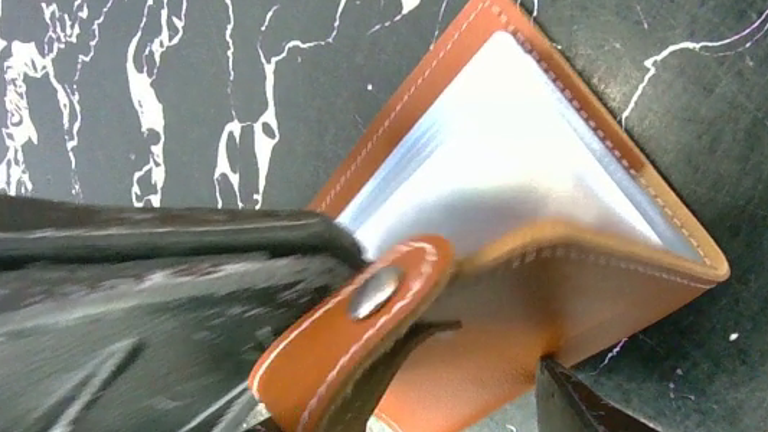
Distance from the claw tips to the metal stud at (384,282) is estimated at 2.7 inches.
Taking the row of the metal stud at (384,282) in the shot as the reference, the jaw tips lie below it.
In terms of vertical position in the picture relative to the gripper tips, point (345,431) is further down.
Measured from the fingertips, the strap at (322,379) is 2.7 inches away.
